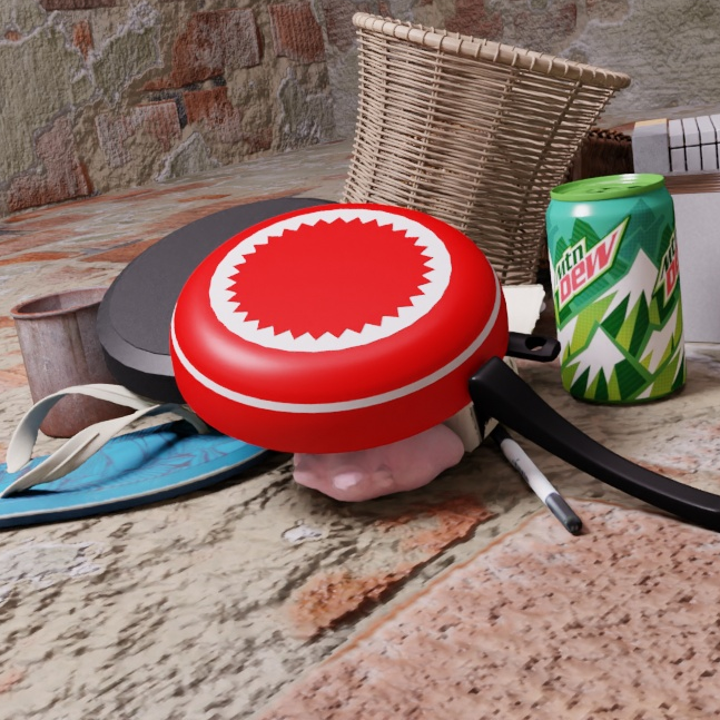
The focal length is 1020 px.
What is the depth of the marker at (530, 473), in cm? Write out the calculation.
Edge pixels: (493, 428), (581, 534)
Real span parallel to the image plane ≈ 7.9 cm
Span in the image = √((581 − 493)² + (534 − 428)²) = 138 px
Depth = focal length × real span / span in the image = 1020 × 7.9 / 138 = 58.4 cm
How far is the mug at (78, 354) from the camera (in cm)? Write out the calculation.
Edge pixels: (43, 295), (71, 437)
Real span parallel to the image plane ≈ 12.0 cm
Span in the image = √((71 − 43)² + (437 − 295)²) = 145 px
Depth = focal length × real span / span in the image = 1020 × 12.0 / 145 = 84.4 cm
